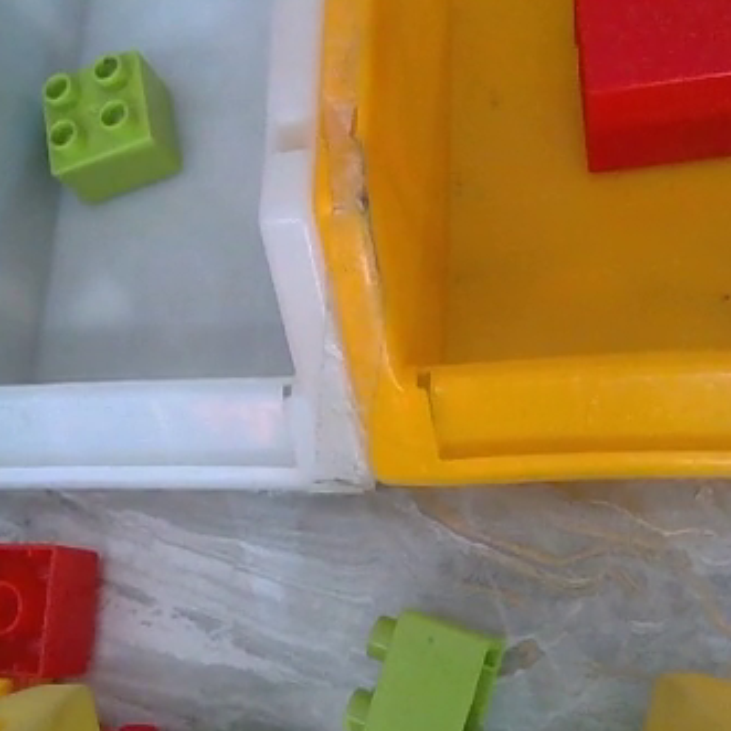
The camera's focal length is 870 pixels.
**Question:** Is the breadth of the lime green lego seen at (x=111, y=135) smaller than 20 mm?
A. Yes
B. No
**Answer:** B

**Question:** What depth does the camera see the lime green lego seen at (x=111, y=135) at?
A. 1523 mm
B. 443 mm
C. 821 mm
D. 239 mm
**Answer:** D

